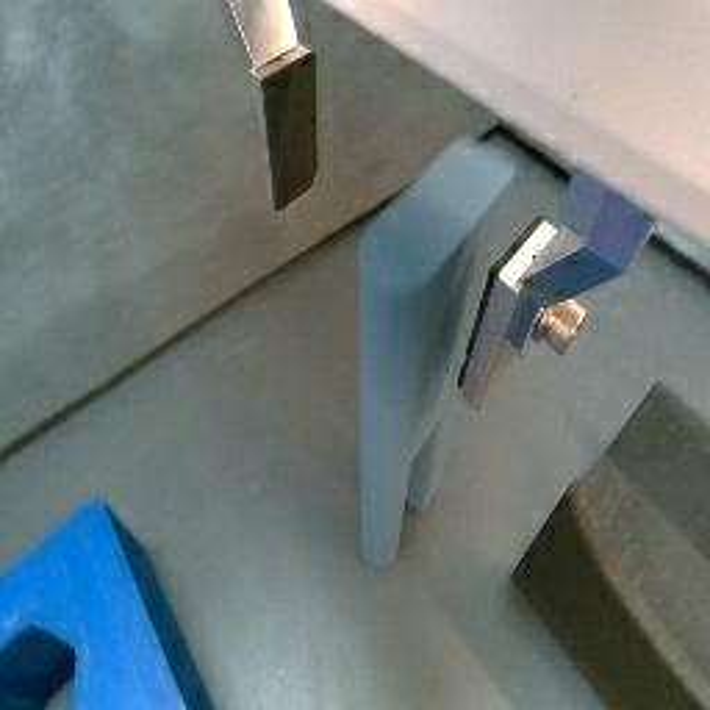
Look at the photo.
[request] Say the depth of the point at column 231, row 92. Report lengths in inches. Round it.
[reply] roughly 11 inches
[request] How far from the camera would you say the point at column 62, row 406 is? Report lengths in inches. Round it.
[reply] roughly 10 inches
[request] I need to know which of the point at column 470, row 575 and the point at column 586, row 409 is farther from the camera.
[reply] the point at column 586, row 409
